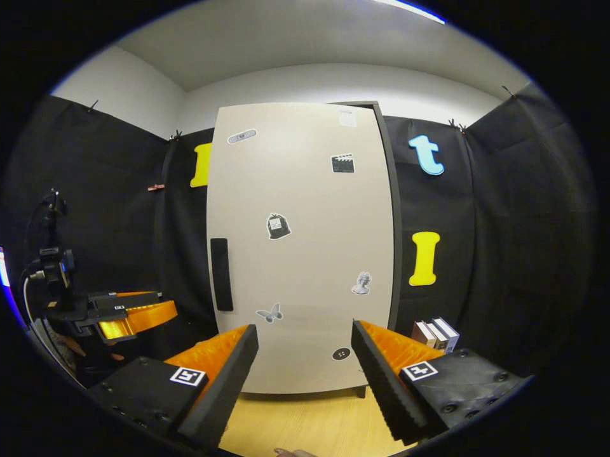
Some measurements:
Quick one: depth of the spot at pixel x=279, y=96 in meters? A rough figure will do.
1.09
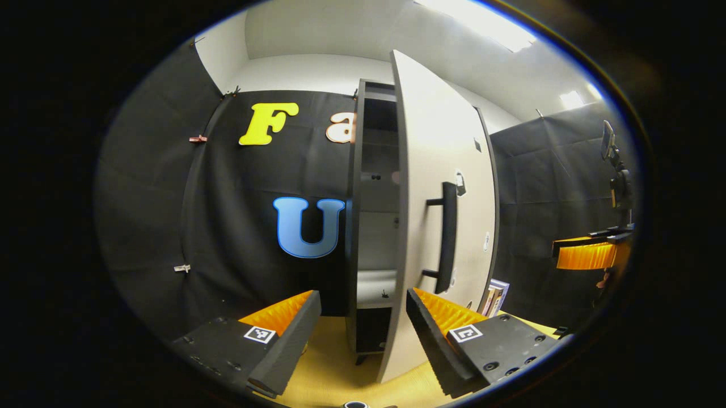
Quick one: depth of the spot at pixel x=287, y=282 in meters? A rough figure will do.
0.73
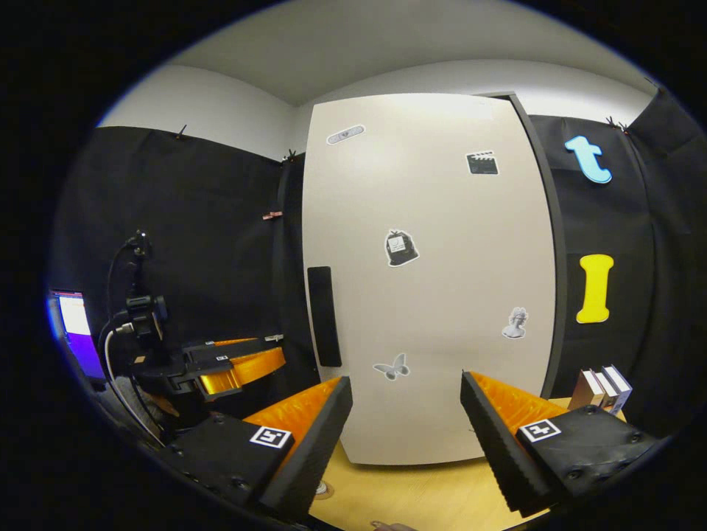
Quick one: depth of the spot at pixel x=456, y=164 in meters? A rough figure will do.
0.26
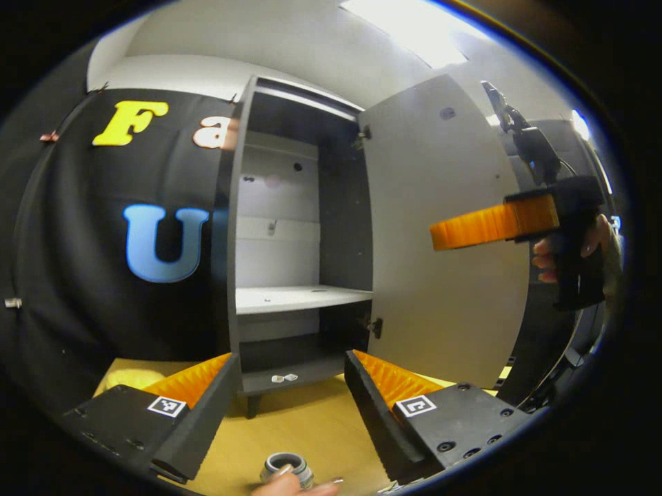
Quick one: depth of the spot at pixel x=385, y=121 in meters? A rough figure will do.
0.52
